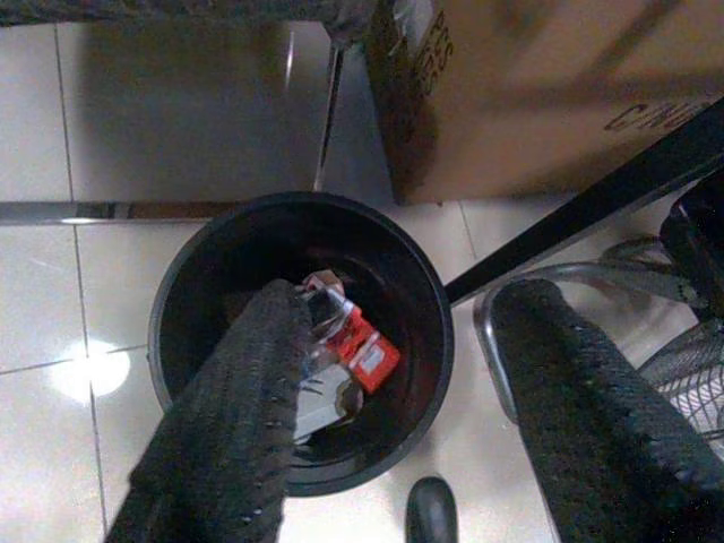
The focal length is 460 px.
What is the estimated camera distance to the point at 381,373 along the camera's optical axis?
0.543 metres

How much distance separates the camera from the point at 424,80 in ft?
1.814

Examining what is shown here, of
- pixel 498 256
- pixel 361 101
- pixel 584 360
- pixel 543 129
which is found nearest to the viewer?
pixel 584 360

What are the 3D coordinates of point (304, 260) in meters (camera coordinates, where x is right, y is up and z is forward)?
(-0.076, 0.012, 0.567)

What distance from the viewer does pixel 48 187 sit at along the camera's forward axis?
0.593 meters

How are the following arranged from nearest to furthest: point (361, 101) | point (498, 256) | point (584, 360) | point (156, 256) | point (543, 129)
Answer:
point (584, 360) < point (498, 256) < point (543, 129) < point (156, 256) < point (361, 101)

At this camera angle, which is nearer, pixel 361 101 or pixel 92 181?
pixel 92 181

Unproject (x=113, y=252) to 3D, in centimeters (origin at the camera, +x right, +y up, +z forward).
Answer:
(-32.7, 2.3, 59.2)

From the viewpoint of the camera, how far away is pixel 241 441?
0.062 meters

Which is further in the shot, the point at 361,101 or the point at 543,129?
the point at 361,101

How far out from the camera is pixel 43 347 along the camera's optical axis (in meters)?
0.554

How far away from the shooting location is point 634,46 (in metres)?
0.365

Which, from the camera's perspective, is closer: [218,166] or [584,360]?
[584,360]

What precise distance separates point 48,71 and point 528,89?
63.1cm

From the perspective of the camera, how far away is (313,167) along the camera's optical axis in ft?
2.221

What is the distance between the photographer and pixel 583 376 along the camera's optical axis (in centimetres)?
7.0

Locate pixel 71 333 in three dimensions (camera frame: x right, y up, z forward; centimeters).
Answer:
(-36.4, -7.7, 56.4)

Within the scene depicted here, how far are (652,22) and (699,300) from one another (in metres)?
0.372

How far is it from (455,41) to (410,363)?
1.126 ft

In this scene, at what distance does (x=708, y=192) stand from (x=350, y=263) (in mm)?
392

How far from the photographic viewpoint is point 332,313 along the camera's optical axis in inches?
22.78

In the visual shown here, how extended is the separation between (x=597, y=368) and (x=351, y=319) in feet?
1.688

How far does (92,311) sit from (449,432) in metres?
0.495
